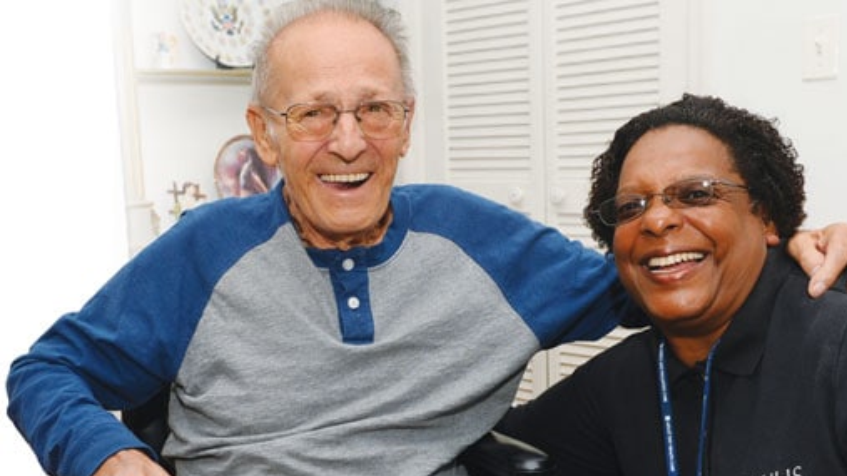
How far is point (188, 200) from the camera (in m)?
3.510
